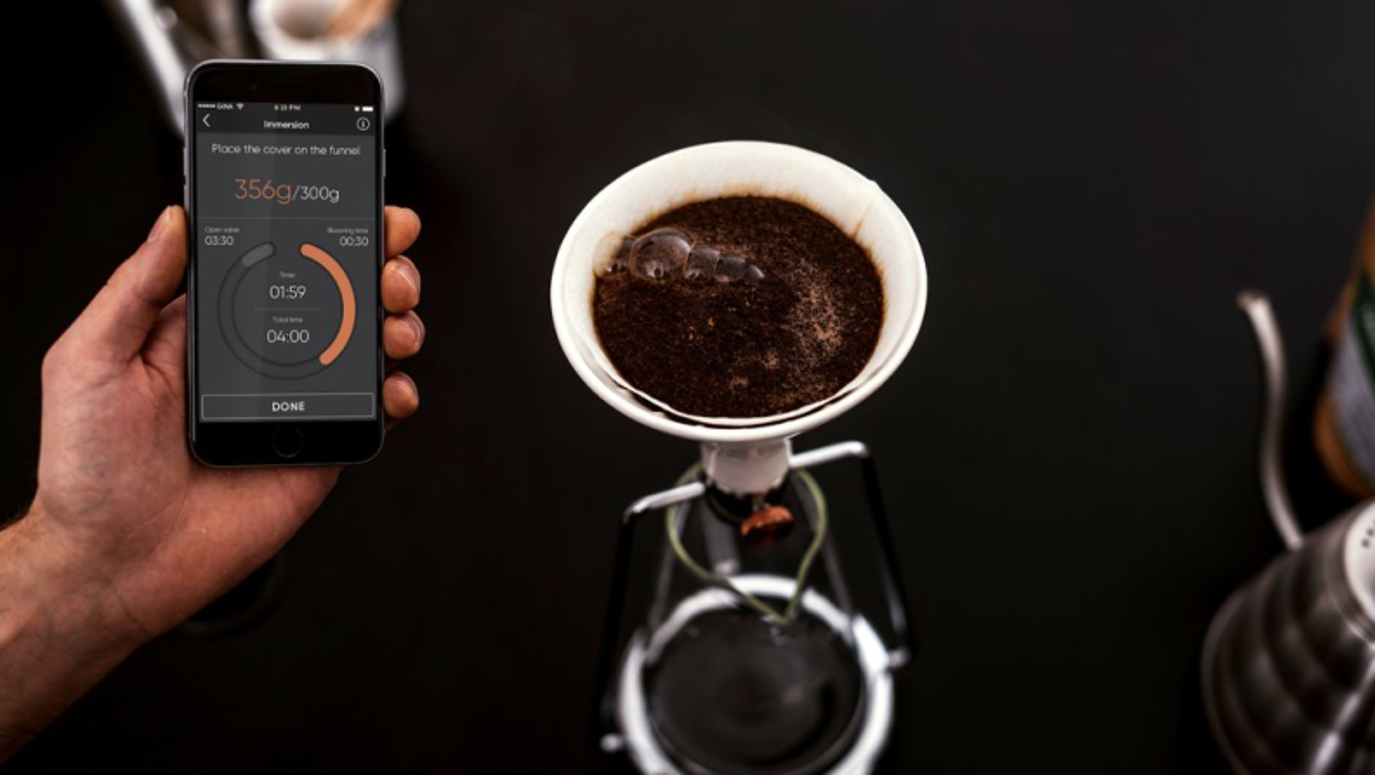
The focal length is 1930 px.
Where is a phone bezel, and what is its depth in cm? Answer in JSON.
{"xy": [264, 433], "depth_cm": 69.0}
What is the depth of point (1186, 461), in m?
0.832
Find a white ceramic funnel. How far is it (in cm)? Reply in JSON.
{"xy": [714, 178], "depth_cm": 63.0}
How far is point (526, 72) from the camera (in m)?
0.961
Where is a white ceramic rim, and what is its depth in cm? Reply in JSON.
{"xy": [766, 186], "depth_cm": 63.2}
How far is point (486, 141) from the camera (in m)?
0.936
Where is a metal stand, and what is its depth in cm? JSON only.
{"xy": [698, 490], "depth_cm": 68.9}
